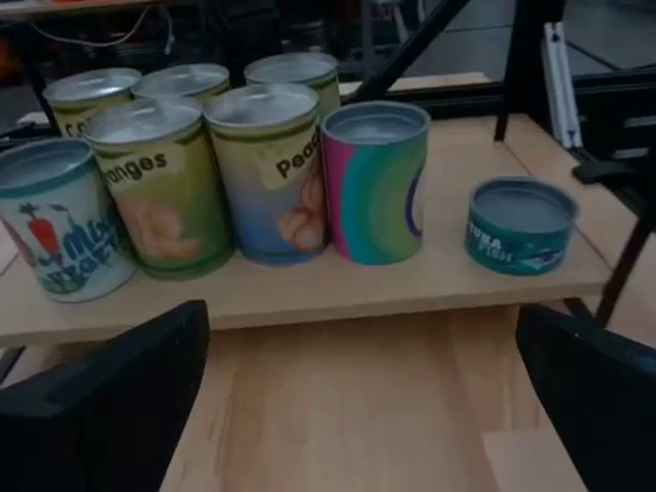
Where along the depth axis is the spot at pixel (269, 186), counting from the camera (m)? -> 0.257 meters
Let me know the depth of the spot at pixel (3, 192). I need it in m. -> 0.234 meters
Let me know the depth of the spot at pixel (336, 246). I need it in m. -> 0.298 meters
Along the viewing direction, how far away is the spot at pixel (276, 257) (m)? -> 0.291 meters
